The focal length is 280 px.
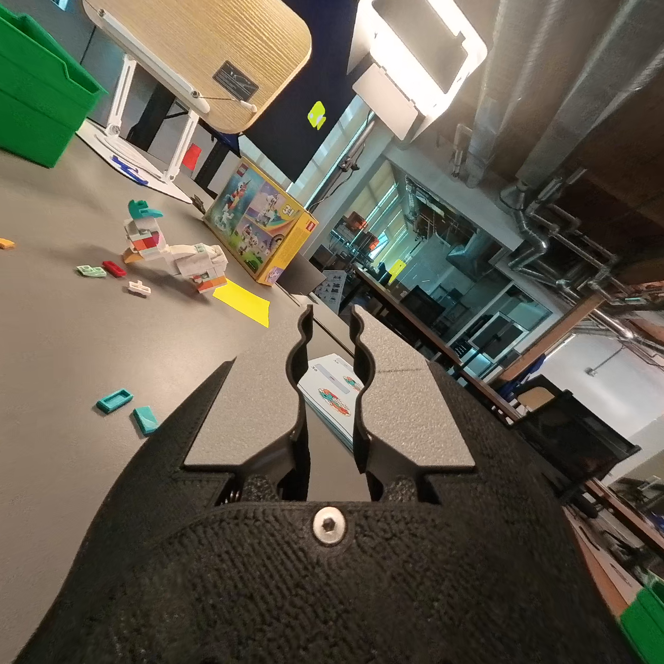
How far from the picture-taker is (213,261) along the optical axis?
297mm

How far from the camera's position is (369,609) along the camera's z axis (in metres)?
0.04

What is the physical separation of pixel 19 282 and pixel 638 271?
5435mm

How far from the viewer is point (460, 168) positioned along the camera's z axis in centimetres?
438.3

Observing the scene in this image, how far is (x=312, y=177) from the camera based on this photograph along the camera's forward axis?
4902mm

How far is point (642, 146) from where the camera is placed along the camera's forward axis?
2.86 meters

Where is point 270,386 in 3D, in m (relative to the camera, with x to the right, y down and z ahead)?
(-0.019, 0.017, 0.085)

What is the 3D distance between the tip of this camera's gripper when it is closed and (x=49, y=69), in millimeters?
346

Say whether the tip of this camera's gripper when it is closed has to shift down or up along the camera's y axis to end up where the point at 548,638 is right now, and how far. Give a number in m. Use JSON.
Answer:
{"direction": "down", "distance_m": 0.056}

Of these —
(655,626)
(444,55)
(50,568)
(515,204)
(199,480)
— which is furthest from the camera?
(515,204)

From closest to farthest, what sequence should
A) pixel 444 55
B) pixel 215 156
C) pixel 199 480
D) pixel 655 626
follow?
pixel 199 480 → pixel 655 626 → pixel 444 55 → pixel 215 156

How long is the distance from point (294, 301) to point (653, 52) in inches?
113.35

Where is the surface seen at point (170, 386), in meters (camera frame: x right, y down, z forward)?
(-0.108, 0.036, 0.187)

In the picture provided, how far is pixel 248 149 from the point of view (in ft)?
11.66

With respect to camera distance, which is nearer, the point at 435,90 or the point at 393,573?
the point at 393,573

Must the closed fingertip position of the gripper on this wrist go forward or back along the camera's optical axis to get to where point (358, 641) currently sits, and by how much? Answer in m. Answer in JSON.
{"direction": "back", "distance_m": 0.115}

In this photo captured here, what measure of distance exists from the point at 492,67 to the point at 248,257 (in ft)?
10.96

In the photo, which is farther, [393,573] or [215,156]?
[215,156]

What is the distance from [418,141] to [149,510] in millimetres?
6079

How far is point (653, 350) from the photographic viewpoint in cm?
444.9

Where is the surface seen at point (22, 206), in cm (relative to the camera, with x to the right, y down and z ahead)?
(-25.1, -10.2, 22.6)

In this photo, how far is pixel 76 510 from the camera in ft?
0.36

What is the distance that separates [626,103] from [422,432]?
433.4cm

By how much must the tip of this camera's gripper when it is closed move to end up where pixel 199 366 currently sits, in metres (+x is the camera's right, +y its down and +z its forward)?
(-0.104, 0.041, 0.067)

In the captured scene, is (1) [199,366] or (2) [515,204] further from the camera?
(2) [515,204]

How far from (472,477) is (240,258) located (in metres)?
0.50

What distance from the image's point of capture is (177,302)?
270 millimetres
